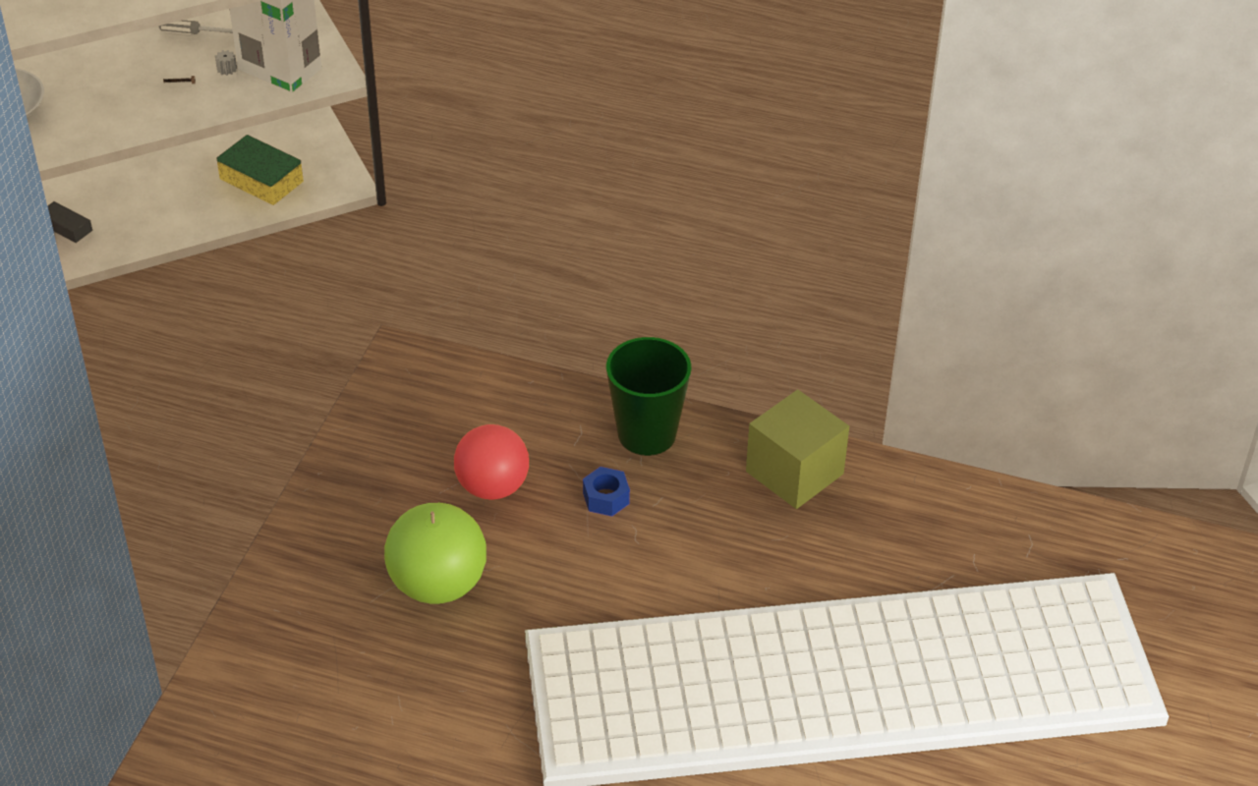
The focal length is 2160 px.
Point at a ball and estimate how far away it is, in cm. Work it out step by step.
Position in the image: (490, 462)
Endpoints: (454, 461), (528, 461)
Apparent size = 528 - 454 = 74 px
Real size ≈ 5.5 cm
Distance from the camera = focal length × real size / apparent size = 2160 × 5.5 / 74 = 160.5 cm
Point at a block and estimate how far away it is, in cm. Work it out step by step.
Position in the image: (797, 448)
Endpoints: (757, 418), (836, 478)
Apparent size = √((836 - 757)² + (478 - 418)²) = 99 px
Real size ≈ 7.9 cm
Distance from the camera = focal length × real size / apparent size = 2160 × 7.9 / 99 = 172.4 cm
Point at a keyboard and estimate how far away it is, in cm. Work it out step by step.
Position in the image: (837, 680)
Endpoints: (534, 710), (1142, 649)
Apparent size = √((1142 - 534)² + (710 - 649)²) = 611 px
Real size ≈ 43.3 cm
Distance from the camera = focal length × real size / apparent size = 2160 × 43.3 / 611 = 153.1 cm
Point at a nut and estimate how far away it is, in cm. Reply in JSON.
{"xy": [605, 482], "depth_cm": 165.0}
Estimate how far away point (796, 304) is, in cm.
289.5
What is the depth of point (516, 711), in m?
1.507
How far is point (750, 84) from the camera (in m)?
3.234
